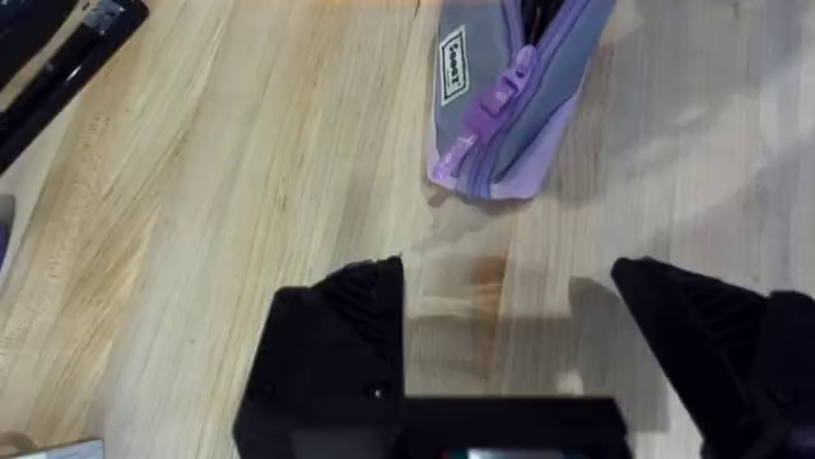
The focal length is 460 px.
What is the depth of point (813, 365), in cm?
13.0
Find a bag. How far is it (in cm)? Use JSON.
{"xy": [516, 43], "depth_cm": 21.4}
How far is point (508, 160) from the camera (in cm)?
24.8
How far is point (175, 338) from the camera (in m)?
0.286
